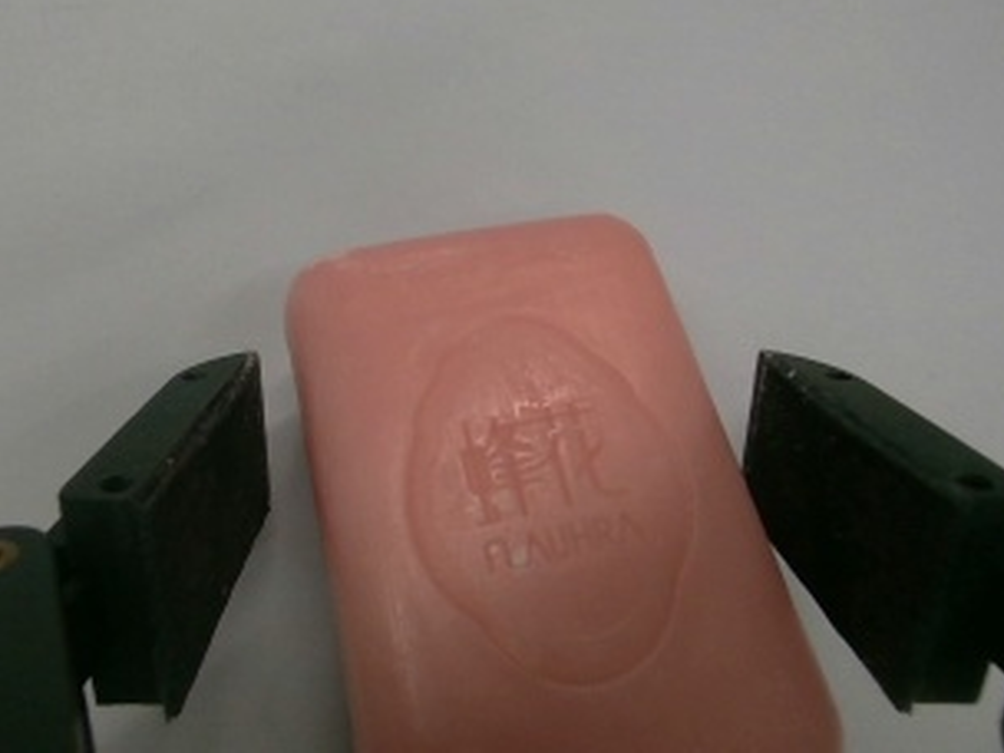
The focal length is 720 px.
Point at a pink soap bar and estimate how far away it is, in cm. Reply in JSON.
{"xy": [566, 609], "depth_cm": 7.7}
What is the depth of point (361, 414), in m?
0.09
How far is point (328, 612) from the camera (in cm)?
10.1
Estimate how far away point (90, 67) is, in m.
0.14
